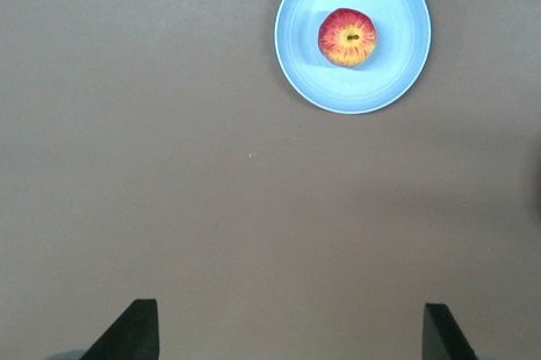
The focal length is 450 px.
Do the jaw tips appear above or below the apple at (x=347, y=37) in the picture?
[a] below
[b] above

a

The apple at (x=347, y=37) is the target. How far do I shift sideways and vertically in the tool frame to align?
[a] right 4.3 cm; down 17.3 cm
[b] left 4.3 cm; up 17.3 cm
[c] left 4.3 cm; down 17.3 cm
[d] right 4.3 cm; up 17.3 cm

d

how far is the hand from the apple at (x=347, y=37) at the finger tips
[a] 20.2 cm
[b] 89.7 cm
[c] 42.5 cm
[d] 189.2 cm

c

